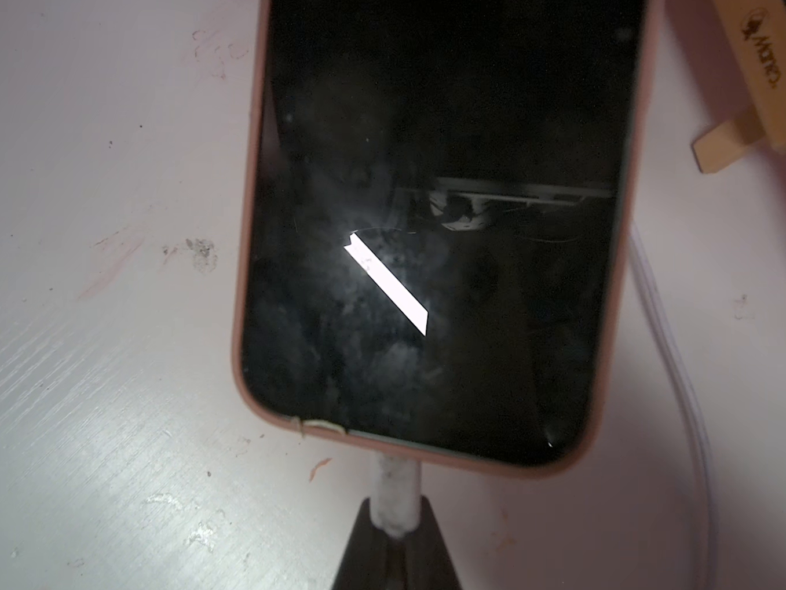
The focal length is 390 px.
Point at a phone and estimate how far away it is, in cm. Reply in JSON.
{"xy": [449, 78], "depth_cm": 7.6}
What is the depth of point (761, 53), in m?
0.182
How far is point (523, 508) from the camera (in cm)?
18.2
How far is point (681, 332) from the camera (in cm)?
21.0
